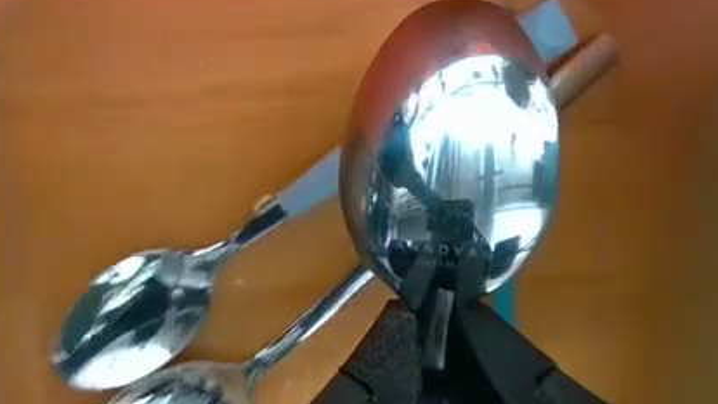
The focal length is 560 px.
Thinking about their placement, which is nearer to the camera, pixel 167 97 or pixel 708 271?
pixel 167 97

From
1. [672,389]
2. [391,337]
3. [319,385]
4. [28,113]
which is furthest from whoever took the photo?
[672,389]

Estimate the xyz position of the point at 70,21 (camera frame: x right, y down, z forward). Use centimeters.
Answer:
(-7.2, -4.5, 14.3)

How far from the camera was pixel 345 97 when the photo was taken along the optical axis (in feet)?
0.516

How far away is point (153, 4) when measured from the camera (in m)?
0.145

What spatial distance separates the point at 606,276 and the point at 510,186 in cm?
10.6

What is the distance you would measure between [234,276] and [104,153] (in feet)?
0.158

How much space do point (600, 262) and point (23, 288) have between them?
17.2 centimetres

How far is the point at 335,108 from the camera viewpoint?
15.7 cm

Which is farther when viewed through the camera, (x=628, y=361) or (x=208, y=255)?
(x=628, y=361)

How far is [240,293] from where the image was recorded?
16.4 centimetres

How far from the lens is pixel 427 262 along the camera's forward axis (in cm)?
9.7

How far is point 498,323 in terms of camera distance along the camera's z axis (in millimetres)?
90

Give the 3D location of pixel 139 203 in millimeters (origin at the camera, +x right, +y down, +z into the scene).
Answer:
(-59, 1, 154)

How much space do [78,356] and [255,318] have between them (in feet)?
0.159

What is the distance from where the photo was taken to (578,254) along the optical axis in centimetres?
17.9

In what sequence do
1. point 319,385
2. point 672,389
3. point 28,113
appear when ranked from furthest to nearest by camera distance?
1. point 672,389
2. point 319,385
3. point 28,113

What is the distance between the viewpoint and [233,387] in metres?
0.158

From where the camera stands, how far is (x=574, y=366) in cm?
18.7

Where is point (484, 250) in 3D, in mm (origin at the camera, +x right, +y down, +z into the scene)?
(22, 8, 96)

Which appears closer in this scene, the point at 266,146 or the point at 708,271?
the point at 266,146

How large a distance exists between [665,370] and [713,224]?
0.175ft
